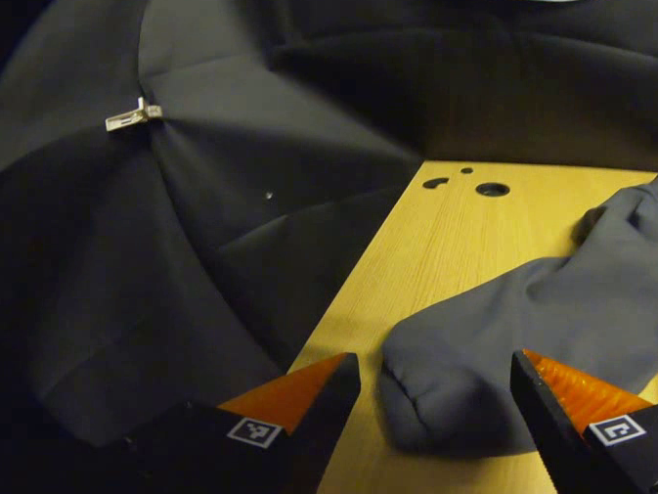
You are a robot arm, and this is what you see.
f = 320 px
[INFO] farther target (pixel x=450, y=286, pixel x=370, y=136): Pixel x=370, y=136
[INFO] pixel x=274, y=228 range from camera: 57 cm
[INFO] pixel x=253, y=67 camera depth: 45 cm
[INFO] pixel x=402, y=312 depth value: 26 cm
[INFO] pixel x=274, y=228 distance from pixel x=253, y=67: 33 cm
